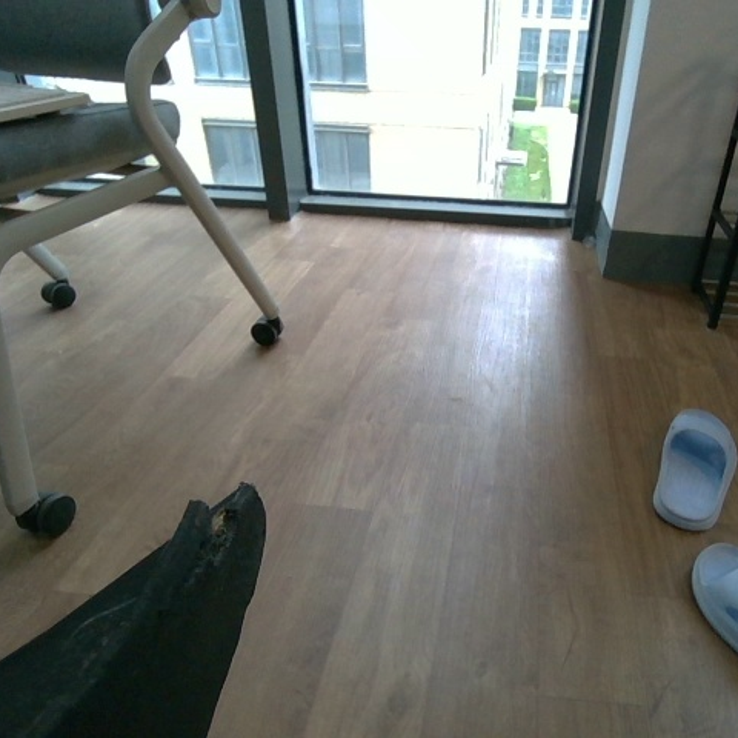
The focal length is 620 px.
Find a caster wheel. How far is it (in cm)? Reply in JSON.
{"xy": [48, 518], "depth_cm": 71.3}
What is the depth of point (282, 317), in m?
1.222
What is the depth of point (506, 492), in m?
0.804
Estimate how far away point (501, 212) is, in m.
1.713
